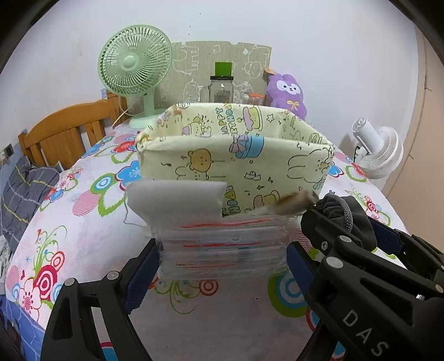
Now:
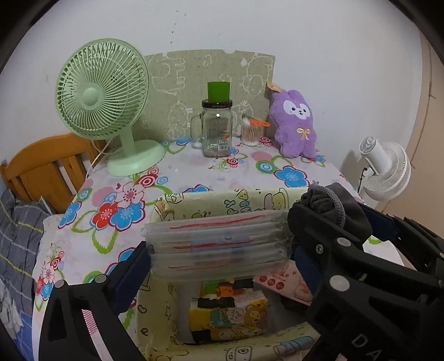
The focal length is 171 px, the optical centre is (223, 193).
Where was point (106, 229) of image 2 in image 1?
[124, 152]
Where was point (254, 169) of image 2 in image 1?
hidden
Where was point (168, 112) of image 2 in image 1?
[183, 88]
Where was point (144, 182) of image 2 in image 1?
hidden
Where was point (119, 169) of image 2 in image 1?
[139, 123]
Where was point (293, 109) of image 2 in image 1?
[285, 86]
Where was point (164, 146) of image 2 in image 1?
hidden
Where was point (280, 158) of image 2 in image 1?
hidden
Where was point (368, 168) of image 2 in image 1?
[361, 147]
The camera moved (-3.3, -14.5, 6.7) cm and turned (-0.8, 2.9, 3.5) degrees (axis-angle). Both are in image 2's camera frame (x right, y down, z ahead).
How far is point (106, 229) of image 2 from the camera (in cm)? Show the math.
Match in image 1: (124, 152)
Lens distortion: too large to triangulate
Estimated depth ≈ 24.5 cm
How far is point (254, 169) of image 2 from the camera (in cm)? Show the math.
Match in image 1: hidden, so can't triangulate
Estimated depth ≈ 39.0 cm
